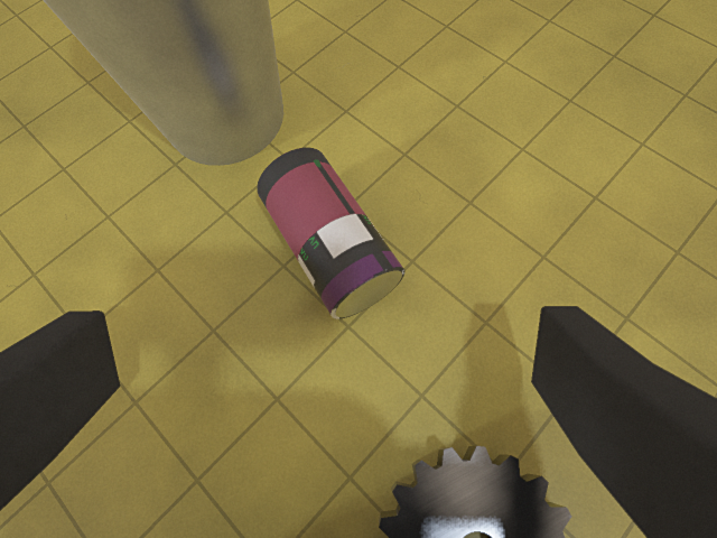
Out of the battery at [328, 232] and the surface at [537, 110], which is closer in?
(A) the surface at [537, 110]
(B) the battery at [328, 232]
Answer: (B) the battery at [328, 232]
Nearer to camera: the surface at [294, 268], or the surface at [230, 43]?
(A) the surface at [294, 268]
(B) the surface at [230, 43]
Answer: (B) the surface at [230, 43]
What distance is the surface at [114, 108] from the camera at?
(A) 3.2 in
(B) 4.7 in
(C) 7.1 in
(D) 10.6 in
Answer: (C) 7.1 in
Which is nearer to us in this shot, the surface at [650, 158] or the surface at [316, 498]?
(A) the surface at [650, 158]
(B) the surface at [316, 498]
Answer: (B) the surface at [316, 498]
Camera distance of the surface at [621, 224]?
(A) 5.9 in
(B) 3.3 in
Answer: (A) 5.9 in
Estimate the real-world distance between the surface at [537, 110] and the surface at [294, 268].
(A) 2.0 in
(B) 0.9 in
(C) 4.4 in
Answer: (C) 4.4 in
